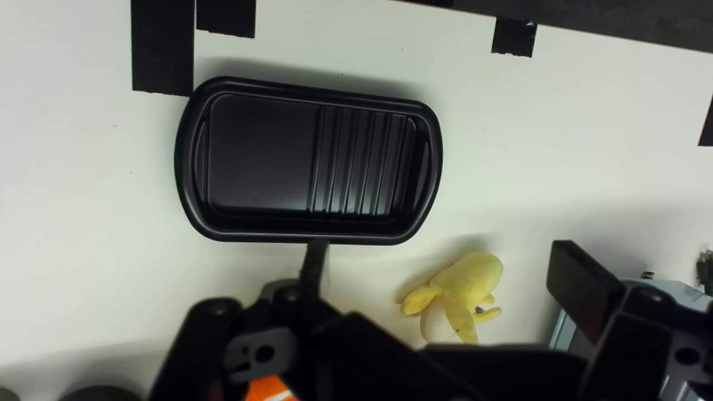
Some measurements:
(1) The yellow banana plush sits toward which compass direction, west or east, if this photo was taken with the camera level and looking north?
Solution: East
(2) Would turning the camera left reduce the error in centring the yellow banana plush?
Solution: No
